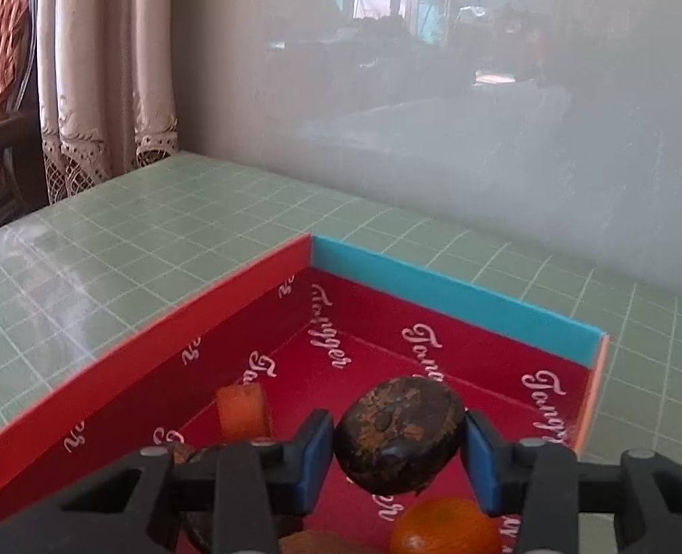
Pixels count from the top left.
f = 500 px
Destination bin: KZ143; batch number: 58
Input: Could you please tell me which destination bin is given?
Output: The destination bin is KZ143.
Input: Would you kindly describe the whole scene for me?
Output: A gripper holds a dark brown, rounded object over an open box that has a few other items in it. The box rests on a surface marked with a grid of pale lines. Behind it are a glossy, pale wall and a curtain with a lacy hem.
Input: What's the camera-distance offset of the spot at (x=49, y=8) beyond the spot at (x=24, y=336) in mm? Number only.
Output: 234
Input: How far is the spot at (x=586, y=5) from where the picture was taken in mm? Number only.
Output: 325
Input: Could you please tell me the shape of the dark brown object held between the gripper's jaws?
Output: Rounded, roughly oval
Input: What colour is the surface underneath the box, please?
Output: The surface underneath the box is a muted green.
